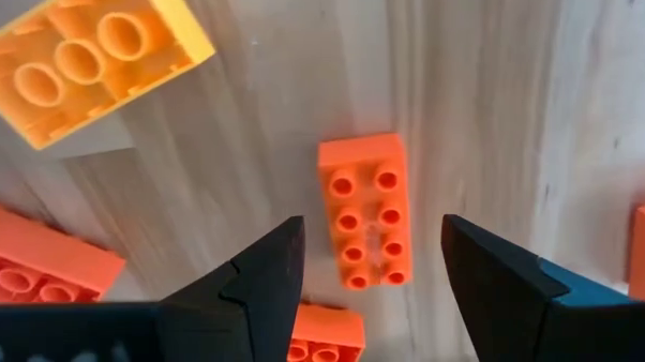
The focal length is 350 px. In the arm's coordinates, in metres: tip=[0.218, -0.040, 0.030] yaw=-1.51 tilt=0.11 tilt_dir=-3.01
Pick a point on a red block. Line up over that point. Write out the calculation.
Red block: at (363, 195)
Where the gripper would land: (369, 192)
Gap right in the image ≈ -0.003 m
Gap up in the image ≈ -0.001 m
Image right, in the arm's axes = (cos(yaw), sin(yaw)) = (cos(-1.51), sin(-1.51)) = (0.061, -0.998)
Image up, in the arm's axes = (-sin(yaw), cos(yaw)) = (0.998, 0.061)
Move = gap right · image right + gap up · image up = -0.003 · (0.061, -0.998) + (-0.001) · (0.998, 0.061) = (-0.001, 0.003) m
Goal = tip + move = (0.218, -0.040) + (-0.001, 0.003) = (0.217, -0.037) m
Distance to move = √((-0.001)² + 0.003²) = 0.003 m
Already lined up (within 0.02 m)? 0.003 < 0.02, so yes
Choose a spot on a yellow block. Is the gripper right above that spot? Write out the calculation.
Yellow block: at (96, 56)
Where the gripper would land: (369, 192)
Gap right in the image ≈ -0.083 m
Gap up in the image ≈ 0.050 m
Image right, in the arm's axes = (cos(yaw), sin(yaw)) = (cos(-1.51), sin(-1.51)) = (0.061, -0.998)
Image up, in the arm's axes = (-sin(yaw), cos(yaw)) = (0.998, 0.061)
Move = gap right · image right + gap up · image up = -0.083 · (0.061, -0.998) + 0.050 · (0.998, 0.061) = (0.045, 0.086) m
Goal = tip + move = (0.218, -0.040) + (0.045, 0.086) = (0.263, 0.046) m
Distance to move = √(0.045² + 0.086²) = 0.097 m
Lined up (within 0.02 m)? 0.097 ≥ 0.02, so no
